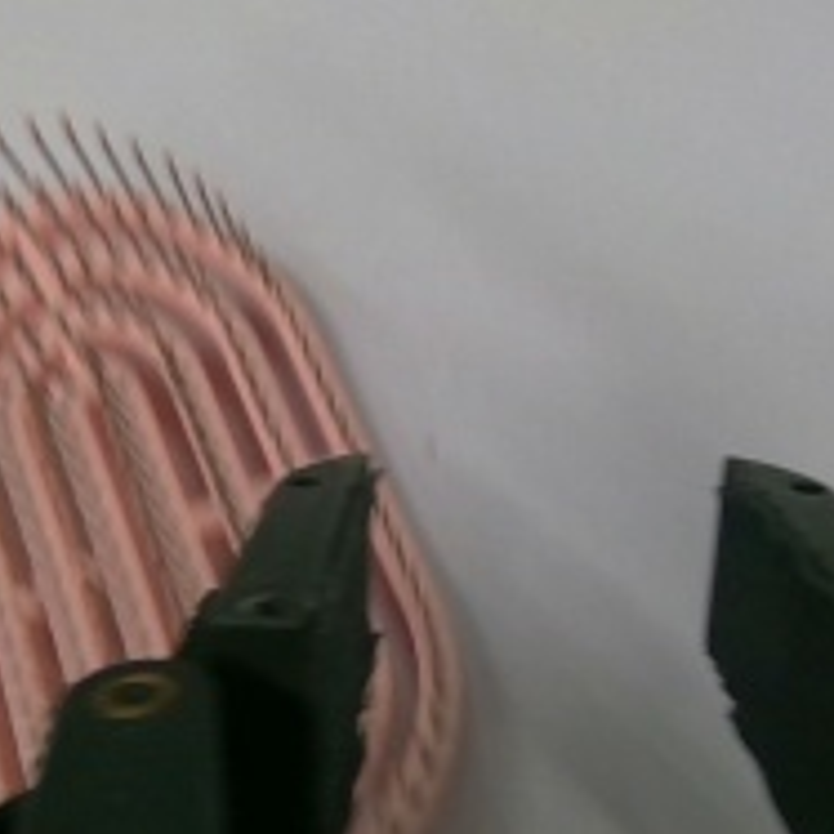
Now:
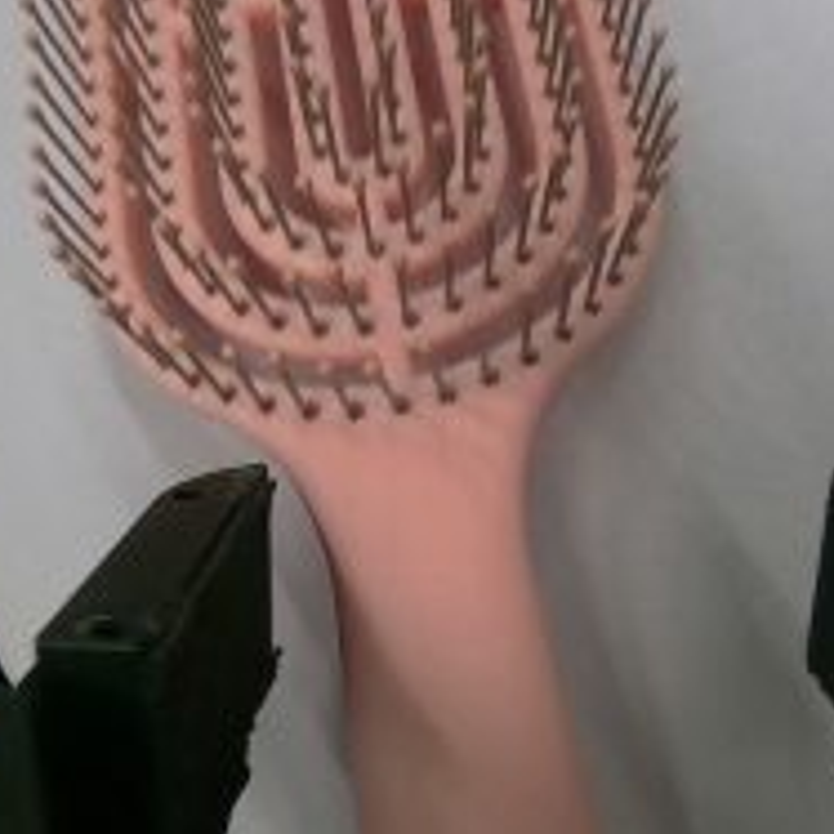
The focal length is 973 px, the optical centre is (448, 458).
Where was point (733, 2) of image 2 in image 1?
[485, 448]
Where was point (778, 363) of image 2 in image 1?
[594, 761]
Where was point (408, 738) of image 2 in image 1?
out of view
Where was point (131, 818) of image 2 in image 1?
on the gripper
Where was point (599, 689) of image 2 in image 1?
out of view
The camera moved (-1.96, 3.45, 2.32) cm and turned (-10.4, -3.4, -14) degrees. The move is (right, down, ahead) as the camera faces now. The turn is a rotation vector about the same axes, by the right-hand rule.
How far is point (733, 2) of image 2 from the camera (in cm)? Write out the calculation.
In image 1: (485, 448)
Lens distortion: small
Corrected for the turn = (485, 448) rotated by (10.4, 3.4, 14) degrees = (567, 287)
Parallax in y = 287 - 2 = 285 px
Pixels from centre = 287 - 458 = -171 px
Depth = (focal length × move down - pixels from centre × move ahead) / parallax = (973 × 3.45 - (-171) × 2.32) / 285 = (3356.85 - (-396.72)) / 285 = 3753.57 / 285 = 13.2 cm
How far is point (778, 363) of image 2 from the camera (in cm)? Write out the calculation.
In image 1: (594, 761)
Lens distortion: small
Corrected for the turn = (594, 761) rotated by (10.4, 3.4, 14) degrees = (591, 611)
Parallax in y = 611 - 363 = 248 px
Pixels from centre = 611 - 458 = 153 px
Depth = (focal length × move down - pixels from centre × move ahead) / parallax = (973 × 3.45 - 153 × 2.32) / 248 = (3356.85 - 354.96) / 248 = 3001.89 / 248 = 12.1 cm
